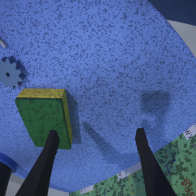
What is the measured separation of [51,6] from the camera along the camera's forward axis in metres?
0.10

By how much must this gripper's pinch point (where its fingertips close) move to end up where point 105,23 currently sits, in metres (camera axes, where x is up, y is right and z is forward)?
(0.103, 0.008, -0.011)

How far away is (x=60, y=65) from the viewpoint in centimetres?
13.5

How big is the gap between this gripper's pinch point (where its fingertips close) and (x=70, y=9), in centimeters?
11.9

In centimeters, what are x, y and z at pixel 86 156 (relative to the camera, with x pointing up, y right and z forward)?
(-11.1, -2.3, 23.7)

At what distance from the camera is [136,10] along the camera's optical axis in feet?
0.33

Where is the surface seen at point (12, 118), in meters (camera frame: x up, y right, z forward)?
(-0.032, -0.135, 0.181)

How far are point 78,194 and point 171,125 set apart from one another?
38.1cm

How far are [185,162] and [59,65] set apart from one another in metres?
0.24

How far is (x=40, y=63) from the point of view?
0.13 meters

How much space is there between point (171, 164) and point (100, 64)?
20.6 cm

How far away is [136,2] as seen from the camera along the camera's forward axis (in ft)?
0.32

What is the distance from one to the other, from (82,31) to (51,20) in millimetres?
32

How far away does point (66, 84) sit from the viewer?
0.15 meters

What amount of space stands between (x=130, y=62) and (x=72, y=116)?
100 mm

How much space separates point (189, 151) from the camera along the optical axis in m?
0.17

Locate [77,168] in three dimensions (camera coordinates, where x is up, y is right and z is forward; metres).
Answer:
(-0.156, -0.047, 0.270)

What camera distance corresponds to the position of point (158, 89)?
15.2cm

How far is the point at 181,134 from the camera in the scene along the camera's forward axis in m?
0.21

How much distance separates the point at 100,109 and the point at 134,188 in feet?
0.64
